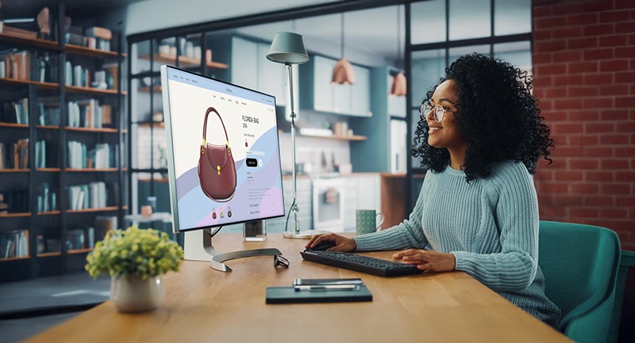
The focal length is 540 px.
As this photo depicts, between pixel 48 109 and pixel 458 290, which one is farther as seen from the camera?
pixel 48 109

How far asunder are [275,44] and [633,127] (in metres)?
2.57

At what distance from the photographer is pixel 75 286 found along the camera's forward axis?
491cm

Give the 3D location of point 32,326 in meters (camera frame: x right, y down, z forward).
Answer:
(-1.92, 1.05, 3.61)

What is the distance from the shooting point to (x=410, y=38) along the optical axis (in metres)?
4.39

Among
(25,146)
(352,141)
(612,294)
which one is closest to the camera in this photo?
(612,294)

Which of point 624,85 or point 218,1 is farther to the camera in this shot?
point 218,1

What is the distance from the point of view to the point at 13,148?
16.4 feet

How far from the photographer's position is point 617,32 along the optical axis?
11.6 feet

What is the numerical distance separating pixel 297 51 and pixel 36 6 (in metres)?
4.12

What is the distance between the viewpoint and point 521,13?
13.0 ft

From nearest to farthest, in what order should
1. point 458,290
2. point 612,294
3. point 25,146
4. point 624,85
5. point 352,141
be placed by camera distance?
point 458,290, point 612,294, point 624,85, point 25,146, point 352,141

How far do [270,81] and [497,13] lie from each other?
3487mm

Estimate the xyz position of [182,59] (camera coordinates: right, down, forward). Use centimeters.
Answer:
(-151, -126, 600)

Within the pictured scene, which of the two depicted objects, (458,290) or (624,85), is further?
(624,85)

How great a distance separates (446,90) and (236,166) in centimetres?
69

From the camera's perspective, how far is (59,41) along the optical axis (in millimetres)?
5418

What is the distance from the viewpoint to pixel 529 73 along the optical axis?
13.1ft

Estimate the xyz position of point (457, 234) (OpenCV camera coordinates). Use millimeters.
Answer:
(410, 183, 1573)

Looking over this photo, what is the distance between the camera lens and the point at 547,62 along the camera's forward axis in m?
3.72

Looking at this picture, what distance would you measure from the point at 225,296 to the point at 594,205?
3.25 m

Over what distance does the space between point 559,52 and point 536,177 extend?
874mm

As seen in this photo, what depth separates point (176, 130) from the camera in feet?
4.11
